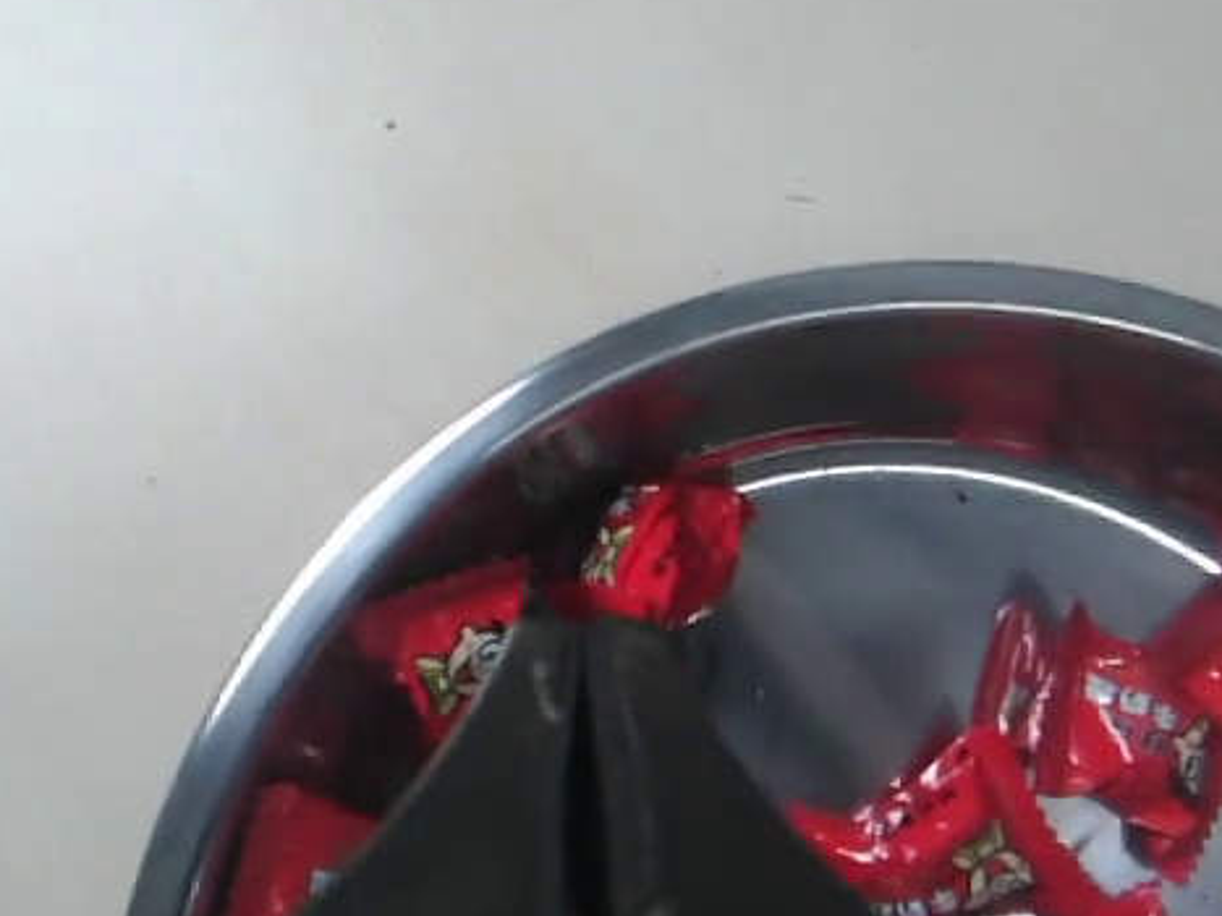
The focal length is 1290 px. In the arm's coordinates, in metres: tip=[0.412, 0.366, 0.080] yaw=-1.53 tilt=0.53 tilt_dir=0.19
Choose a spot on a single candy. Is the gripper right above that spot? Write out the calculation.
Single candy: at (660, 548)
Going straight down, the gripper lands at: (627, 659)
Offset right in the picture: about 0.006 m
Offset up in the picture: about 0.018 m
Picture right, in the arm's axes = (cos(yaw), sin(yaw)) = (cos(-1.53), sin(-1.53)) = (0.041, -0.999)
Picture up, in the arm's axes = (-sin(yaw), cos(yaw)) = (0.999, 0.041)
Move = offset right * picture right + offset up * picture up = 0.006 * (0.041, -0.999) + 0.018 * (0.999, 0.041) = (0.018, -0.005) m
Target = tip + move = (0.412, 0.366) + (0.018, -0.005) = (0.430, 0.361) m
Length of the move = sqrt(0.018^2 + (-0.005)^2) = 0.019 m
Lined up (within 0.02 m)? 0.019 < 0.02, so yes
